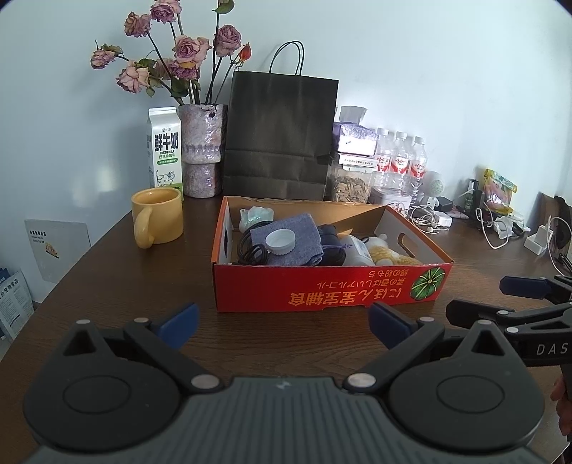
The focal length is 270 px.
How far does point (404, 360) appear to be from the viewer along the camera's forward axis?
2.65 inches

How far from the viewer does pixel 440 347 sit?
0.080 metres

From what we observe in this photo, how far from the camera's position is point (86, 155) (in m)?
0.683

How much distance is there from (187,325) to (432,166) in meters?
0.868

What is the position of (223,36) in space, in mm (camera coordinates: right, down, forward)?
(-123, -410, 418)

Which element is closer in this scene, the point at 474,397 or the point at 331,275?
the point at 474,397

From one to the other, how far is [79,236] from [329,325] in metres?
0.984

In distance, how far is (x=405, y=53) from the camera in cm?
58.7

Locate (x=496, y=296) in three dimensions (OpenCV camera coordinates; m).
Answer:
(0.398, 0.109, 0.375)

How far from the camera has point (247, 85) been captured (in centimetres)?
55.2

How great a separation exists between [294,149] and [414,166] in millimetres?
369

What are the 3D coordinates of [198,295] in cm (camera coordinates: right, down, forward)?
(-11.3, 7.5, 33.4)

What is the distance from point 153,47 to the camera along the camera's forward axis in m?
0.547

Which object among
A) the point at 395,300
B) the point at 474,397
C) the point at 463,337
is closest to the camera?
the point at 474,397

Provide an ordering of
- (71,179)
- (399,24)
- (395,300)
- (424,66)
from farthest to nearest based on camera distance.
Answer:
(71,179)
(424,66)
(399,24)
(395,300)

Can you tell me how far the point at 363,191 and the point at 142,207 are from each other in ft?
1.701

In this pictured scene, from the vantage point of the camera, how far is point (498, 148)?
0.714 metres

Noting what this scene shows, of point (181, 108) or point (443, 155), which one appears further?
point (443, 155)

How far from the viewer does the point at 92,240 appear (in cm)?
81.9

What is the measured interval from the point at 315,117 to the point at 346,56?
9.36 inches

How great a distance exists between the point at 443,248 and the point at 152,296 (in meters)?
0.590

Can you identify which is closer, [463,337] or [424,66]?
[463,337]

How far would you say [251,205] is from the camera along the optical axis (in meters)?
0.486
